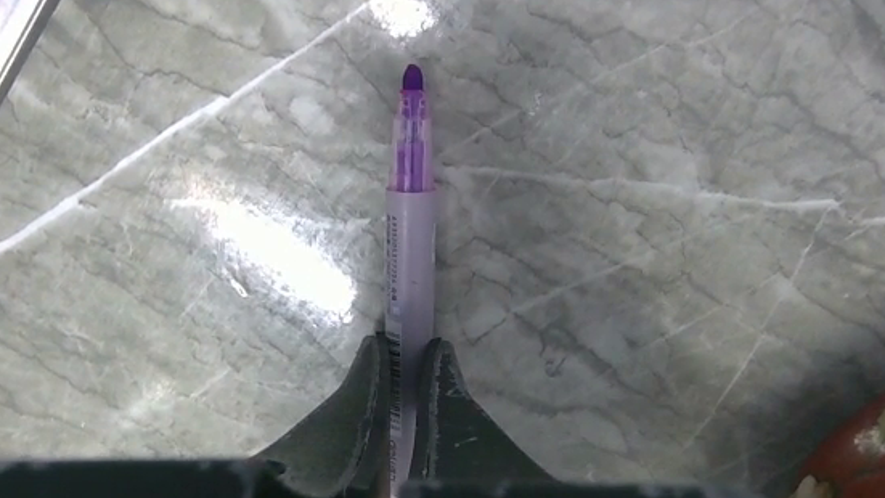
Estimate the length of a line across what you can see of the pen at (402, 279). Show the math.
Real size ≈ 1.0 cm
Edges: (385, 279), (432, 280)
Size in the image = √((432 - 385)² + (280 - 279)²) = 47 px
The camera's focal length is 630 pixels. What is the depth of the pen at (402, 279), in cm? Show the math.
Depth = focal length · real size / size in the image = 630 · 1.0 / 47 = 13.4 cm
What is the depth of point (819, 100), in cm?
13.3
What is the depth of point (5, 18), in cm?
13.2
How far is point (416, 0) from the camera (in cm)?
12.9
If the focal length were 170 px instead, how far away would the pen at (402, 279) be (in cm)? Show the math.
Depth = focal length · real size / size in the image = 170 · 1.0 / 47 = 3.6 cm
